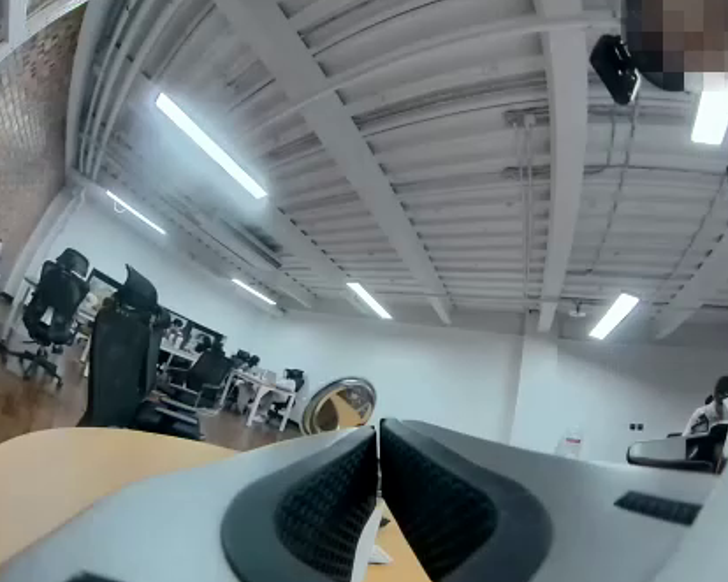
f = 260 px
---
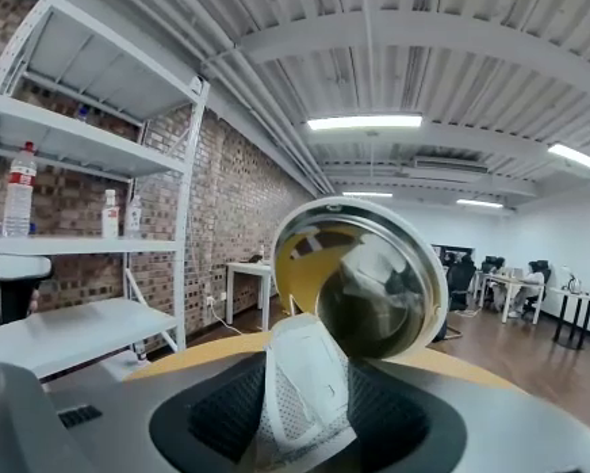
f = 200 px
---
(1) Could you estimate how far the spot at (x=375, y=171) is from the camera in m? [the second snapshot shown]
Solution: roughly 3.99 m
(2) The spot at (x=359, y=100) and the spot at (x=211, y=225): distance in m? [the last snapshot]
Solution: roughly 2.30 m
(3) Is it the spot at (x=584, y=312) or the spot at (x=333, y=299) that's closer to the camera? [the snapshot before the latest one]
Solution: the spot at (x=584, y=312)
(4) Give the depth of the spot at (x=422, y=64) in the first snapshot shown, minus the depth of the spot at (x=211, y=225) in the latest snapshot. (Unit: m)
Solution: -0.68 m
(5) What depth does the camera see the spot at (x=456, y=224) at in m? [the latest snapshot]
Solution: roughly 3.85 m
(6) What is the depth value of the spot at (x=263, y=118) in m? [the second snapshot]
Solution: roughly 2.31 m
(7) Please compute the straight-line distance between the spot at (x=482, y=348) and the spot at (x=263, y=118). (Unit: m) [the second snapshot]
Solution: roughly 3.78 m
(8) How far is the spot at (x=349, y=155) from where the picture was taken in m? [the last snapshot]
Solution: roughly 3.81 m
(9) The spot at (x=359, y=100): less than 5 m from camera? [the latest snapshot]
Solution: yes
